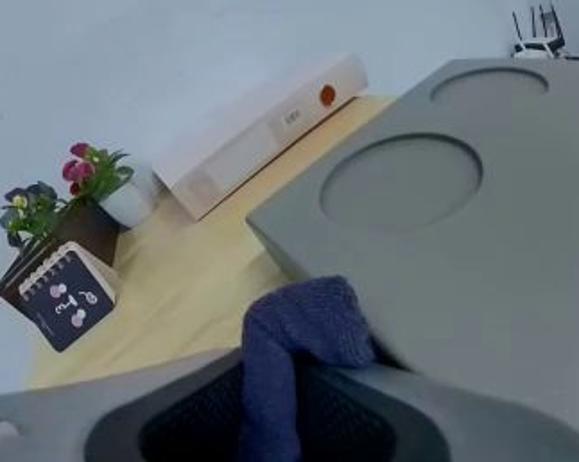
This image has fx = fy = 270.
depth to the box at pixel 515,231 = 3.1 inches.
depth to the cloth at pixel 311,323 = 3.9 inches.
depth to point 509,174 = 3.7 inches.
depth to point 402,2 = 25.1 inches.
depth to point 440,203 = 4.1 inches.
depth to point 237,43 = 18.4 inches.
